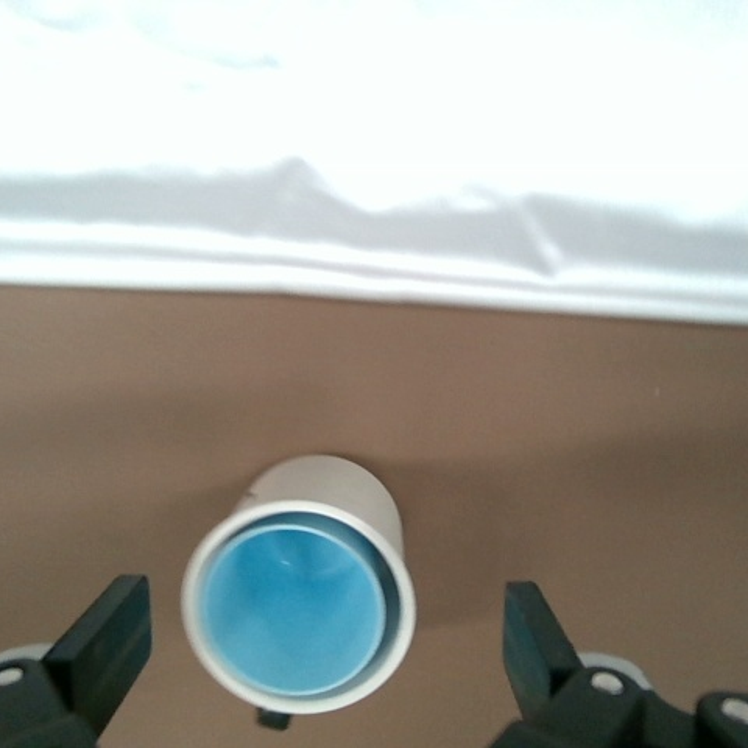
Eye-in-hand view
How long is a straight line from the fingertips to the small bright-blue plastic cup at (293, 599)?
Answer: about 132 millimetres
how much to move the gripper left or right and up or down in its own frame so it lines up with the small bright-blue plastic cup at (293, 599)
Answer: left: 24 millimetres / down: 52 millimetres
